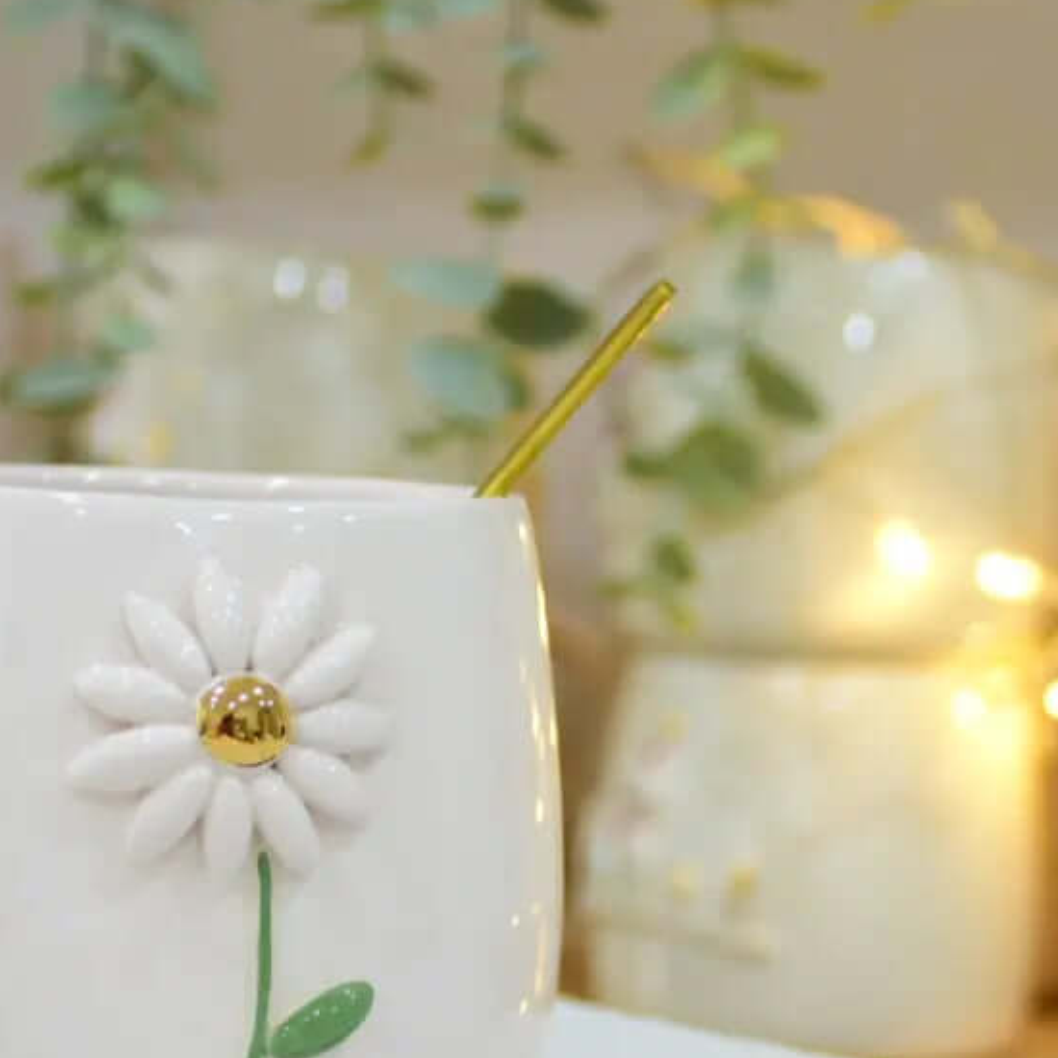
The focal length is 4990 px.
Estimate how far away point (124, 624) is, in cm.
55.2
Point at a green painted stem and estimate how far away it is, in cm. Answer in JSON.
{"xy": [260, 1007], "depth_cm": 55.6}
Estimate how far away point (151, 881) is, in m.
0.553
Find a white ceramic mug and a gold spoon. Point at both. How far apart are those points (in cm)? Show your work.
White ceramic mug: at (116, 814), depth ≈ 55.3 cm
Gold spoon: at (574, 391), depth ≈ 59.5 cm
Offset in the image plane ≈ 7.0 cm
Depth offset = 59.5 - 55.3 = 4.2 cm
Total distance = sqrt(offset in the image plane^2 + depth offset^2) = sqrt(7.0^2 + 4.2^2) = 8.2 cm
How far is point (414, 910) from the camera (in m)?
0.565
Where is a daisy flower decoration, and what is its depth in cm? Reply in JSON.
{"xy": [235, 724], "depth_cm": 55.0}
